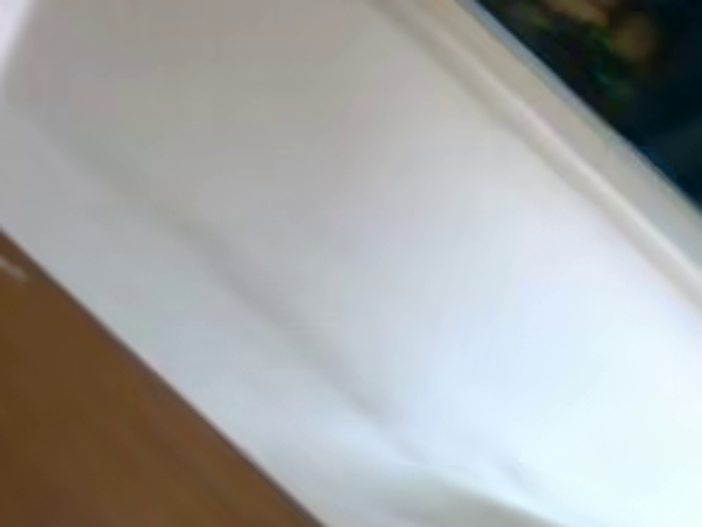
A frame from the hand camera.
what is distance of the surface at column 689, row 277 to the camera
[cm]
Approx. 58.5 centimeters
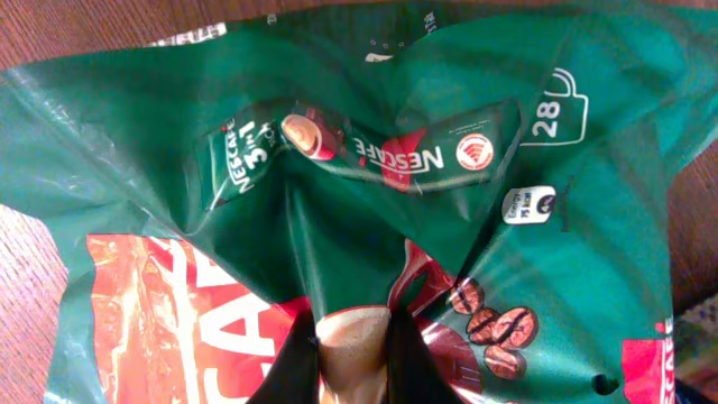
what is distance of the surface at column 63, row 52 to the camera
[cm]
Approx. 14.0 centimeters
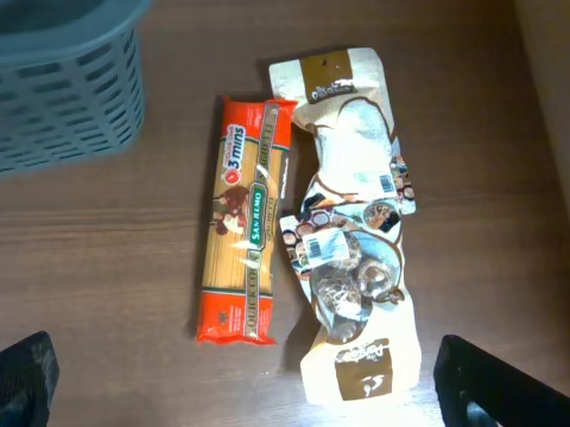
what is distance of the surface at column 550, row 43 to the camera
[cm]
Approx. 58.6 centimeters
